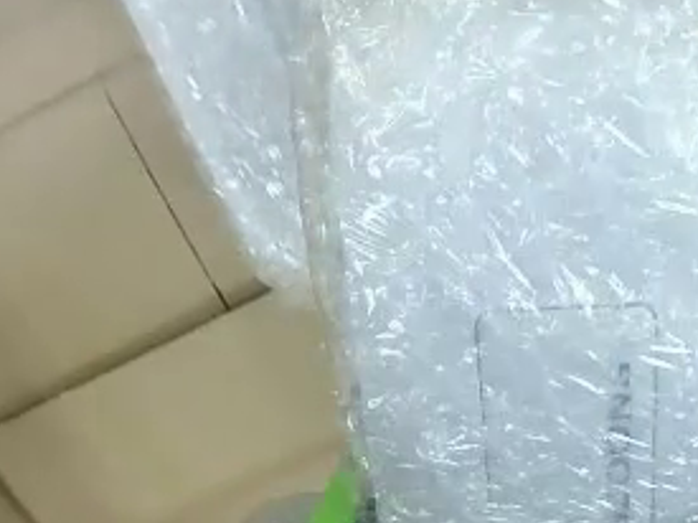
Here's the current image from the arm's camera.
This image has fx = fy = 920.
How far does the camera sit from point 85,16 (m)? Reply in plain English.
Point 85,16 appears at a camera distance of 0.295 meters.
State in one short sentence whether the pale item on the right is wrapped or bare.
The pale item is wrapped in clear plastic.
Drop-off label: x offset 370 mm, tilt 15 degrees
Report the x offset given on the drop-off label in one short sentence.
The x offset on the label is 370 mm.
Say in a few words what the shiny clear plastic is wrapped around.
a pale item with dark lettering
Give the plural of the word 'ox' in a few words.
oxen
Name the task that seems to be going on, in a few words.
packing or unpacking a wrapped item
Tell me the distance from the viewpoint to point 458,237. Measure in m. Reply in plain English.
The camera is separated from point 458,237 by 0.098 meters.
